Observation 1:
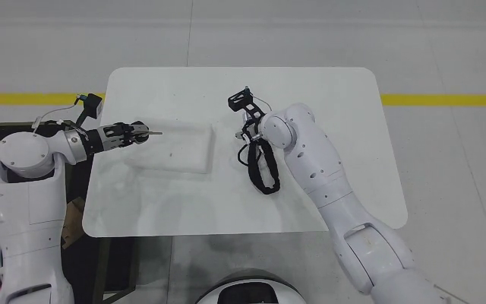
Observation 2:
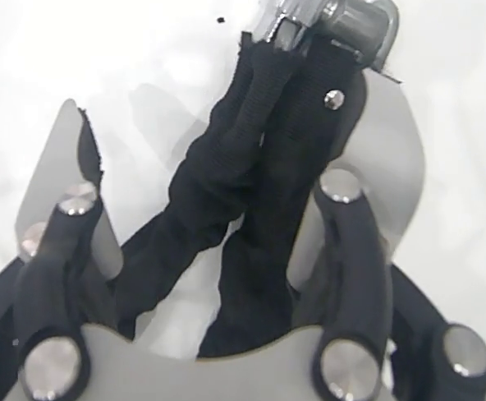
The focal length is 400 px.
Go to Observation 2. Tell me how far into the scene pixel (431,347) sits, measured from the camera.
3.1 in
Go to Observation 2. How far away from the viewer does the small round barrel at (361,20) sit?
4.3 in
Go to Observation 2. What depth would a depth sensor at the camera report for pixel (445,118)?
5.6 in
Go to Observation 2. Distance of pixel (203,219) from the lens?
5.3 in
